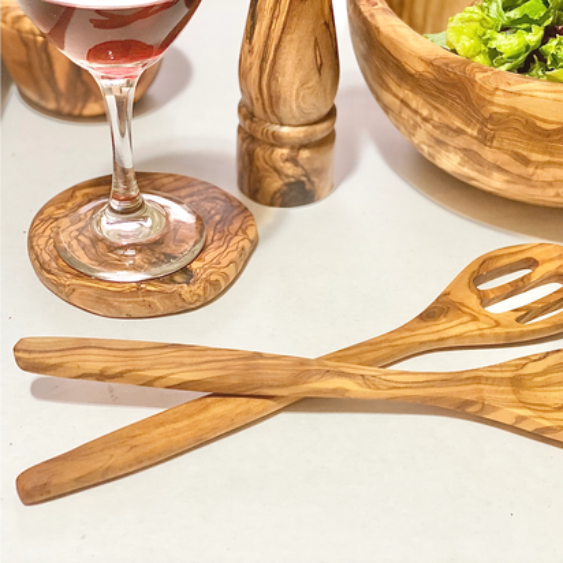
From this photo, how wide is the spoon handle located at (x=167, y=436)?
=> 18 mm.
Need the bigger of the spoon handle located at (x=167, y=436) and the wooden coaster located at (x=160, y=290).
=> The spoon handle.
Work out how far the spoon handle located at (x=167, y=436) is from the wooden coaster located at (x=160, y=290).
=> 94 mm.
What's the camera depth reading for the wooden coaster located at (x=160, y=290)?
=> 631 mm.
